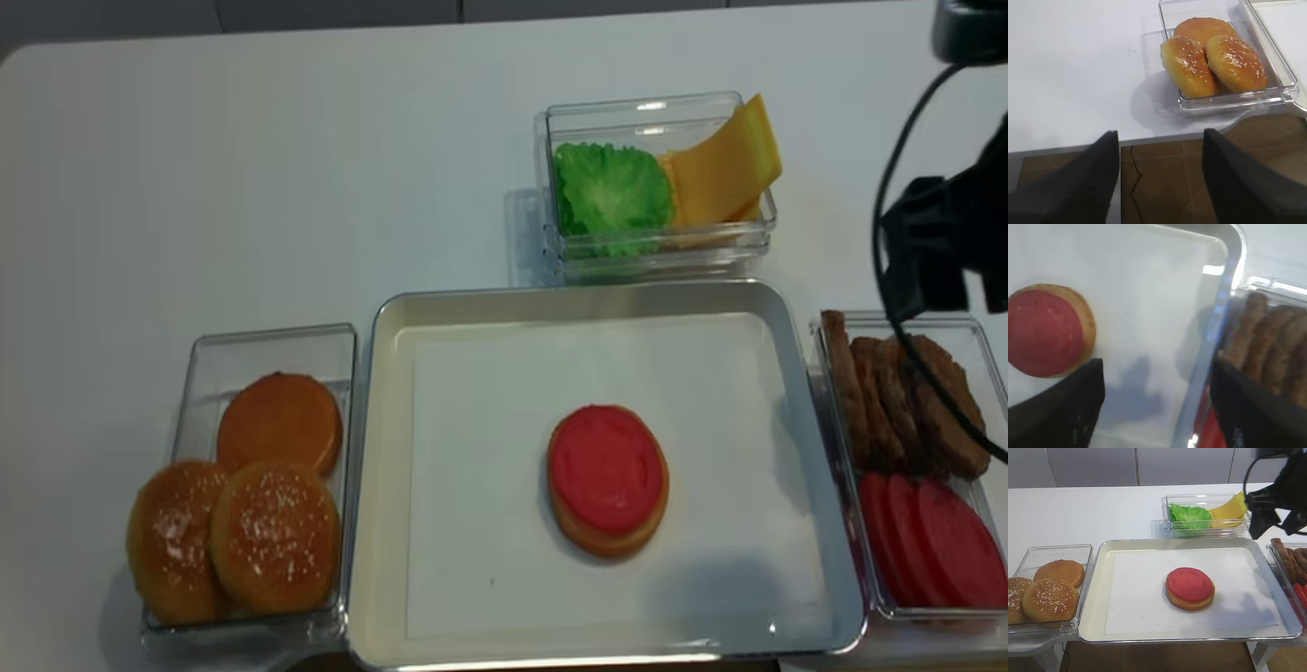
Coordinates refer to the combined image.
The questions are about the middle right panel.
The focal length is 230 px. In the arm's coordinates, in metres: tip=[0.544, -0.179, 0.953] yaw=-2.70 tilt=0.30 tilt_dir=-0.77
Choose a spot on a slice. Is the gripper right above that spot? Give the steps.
Slice: at (1041, 331)
Spot straight below the gripper: (1169, 341)
Error right in the picture ≈ -0.122 m
Error up in the picture ≈ 0.013 m
Picture right, in the arm's axes = (cos(yaw), sin(yaw)) = (cos(-2.70), sin(-2.70)) = (-0.904, -0.427)
Picture up, in the arm's axes = (-sin(yaw), cos(yaw)) = (0.427, -0.904)
Move = error right × picture right + error up × picture up = -0.122 × (-0.904, -0.427) + 0.013 × (0.427, -0.904) = (0.116, 0.040) m
Goal = tip + move = (0.544, -0.179) + (0.116, 0.040) = (0.660, -0.139) m
Distance to move = √(0.116² + 0.040²) = 0.123 m
Lined up (within 0.02 m)? 0.123 ≥ 0.02, so no
